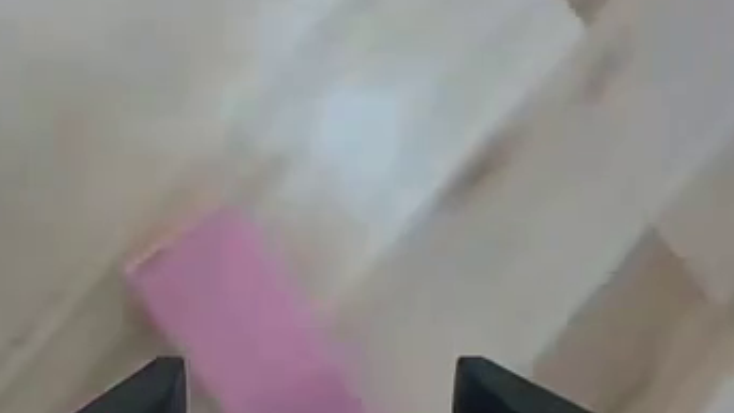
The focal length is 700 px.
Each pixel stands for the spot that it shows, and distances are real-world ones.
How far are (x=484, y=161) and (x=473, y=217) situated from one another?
12mm

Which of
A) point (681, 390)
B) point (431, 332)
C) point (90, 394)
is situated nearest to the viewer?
point (90, 394)

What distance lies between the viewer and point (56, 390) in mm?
123

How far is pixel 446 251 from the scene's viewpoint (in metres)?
0.152

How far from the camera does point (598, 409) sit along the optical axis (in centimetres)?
16.5

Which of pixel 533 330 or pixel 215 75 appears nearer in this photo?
pixel 215 75

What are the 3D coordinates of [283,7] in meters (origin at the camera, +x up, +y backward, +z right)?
(0.039, -0.141, -0.017)

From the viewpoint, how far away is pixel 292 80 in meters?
0.142

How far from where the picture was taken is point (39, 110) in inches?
4.90

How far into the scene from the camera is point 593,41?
166 millimetres

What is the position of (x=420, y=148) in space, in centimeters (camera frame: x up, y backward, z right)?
(1.2, -15.1, 1.1)

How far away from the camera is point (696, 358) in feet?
0.571

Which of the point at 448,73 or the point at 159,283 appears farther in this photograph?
the point at 448,73

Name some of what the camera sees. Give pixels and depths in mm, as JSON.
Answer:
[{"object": "block", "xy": [311, 384], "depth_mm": 141}]

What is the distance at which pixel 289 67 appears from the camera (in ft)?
0.464

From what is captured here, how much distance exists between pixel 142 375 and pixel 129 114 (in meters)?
0.059

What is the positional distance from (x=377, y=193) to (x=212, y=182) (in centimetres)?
3.4

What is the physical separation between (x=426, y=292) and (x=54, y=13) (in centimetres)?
9.3
